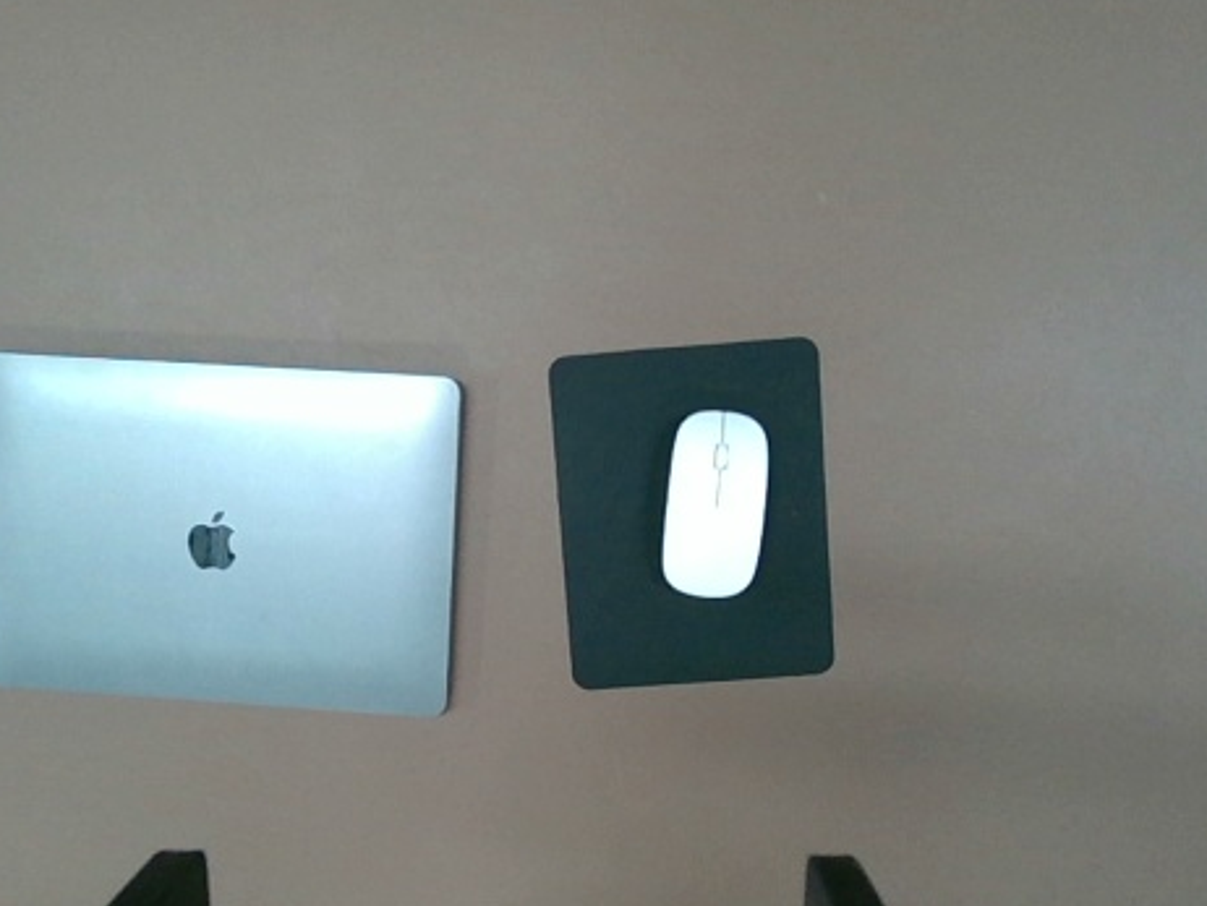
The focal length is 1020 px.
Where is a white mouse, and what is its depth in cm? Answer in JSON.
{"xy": [722, 455], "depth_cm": 59.6}
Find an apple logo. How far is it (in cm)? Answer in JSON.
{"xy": [210, 539], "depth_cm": 62.8}
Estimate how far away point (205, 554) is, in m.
0.629
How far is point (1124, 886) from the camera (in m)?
0.644
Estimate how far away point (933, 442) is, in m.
0.620
